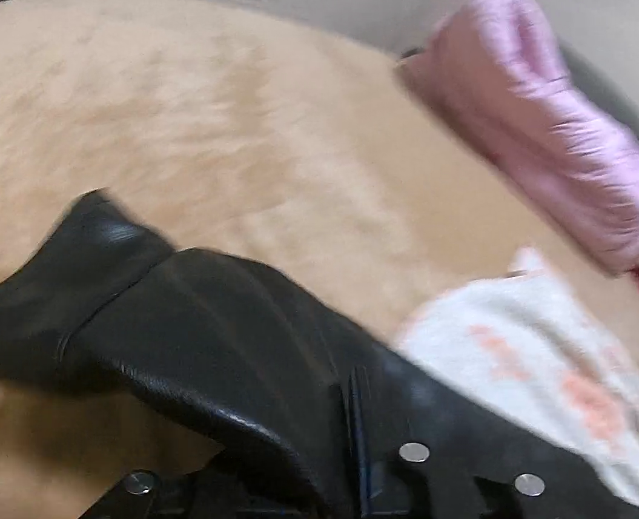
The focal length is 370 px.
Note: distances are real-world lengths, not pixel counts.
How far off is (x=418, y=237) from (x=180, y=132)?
0.248 meters

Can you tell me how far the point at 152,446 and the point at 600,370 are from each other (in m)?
0.488

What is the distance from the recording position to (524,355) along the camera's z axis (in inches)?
12.21

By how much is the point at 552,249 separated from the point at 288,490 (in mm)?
730

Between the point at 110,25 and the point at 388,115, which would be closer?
the point at 110,25

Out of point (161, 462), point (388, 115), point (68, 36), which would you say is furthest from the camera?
point (388, 115)

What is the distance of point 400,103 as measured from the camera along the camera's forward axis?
71.4cm

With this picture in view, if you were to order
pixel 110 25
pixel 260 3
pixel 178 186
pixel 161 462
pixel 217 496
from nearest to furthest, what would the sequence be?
pixel 217 496 → pixel 161 462 → pixel 178 186 → pixel 110 25 → pixel 260 3

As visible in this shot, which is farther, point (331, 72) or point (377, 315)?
point (331, 72)

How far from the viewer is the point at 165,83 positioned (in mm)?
343

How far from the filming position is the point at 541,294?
38.8cm

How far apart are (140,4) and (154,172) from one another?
526 millimetres

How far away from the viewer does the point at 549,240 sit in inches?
25.60

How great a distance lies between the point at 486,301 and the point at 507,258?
6.12 inches

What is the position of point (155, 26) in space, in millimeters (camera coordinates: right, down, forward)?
(-251, -361, 452)

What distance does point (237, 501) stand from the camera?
60 mm

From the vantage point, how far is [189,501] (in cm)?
6.2

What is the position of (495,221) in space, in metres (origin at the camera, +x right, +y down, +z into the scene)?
(0.269, -0.062, 0.530)

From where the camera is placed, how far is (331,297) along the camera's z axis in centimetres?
25.2

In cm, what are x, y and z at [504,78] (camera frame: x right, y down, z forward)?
(37.9, -38.9, 64.9)

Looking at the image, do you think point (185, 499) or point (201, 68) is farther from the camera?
point (201, 68)

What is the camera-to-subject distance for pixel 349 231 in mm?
314

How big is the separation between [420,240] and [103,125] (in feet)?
1.025
